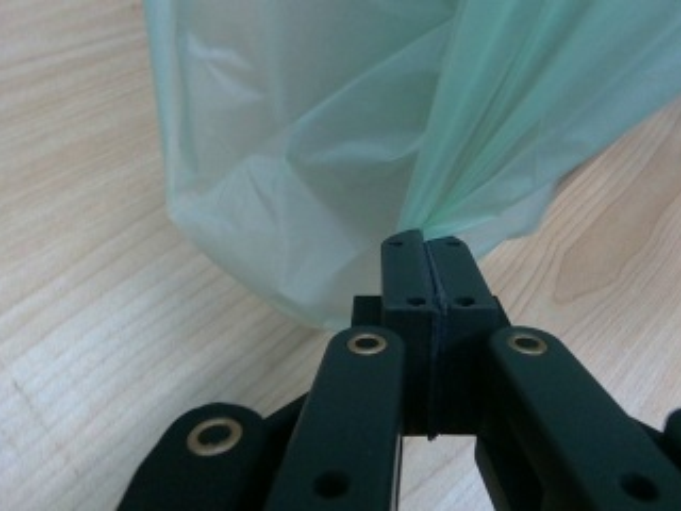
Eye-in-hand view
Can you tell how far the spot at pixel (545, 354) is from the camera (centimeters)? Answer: 6.9 cm
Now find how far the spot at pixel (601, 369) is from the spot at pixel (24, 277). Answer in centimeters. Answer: 20.2 cm
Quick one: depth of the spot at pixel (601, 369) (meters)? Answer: 0.164 m
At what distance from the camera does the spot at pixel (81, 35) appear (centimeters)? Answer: 20.8 cm
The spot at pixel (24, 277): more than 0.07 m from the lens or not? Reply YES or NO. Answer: YES
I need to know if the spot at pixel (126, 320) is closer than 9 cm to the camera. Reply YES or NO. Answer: NO
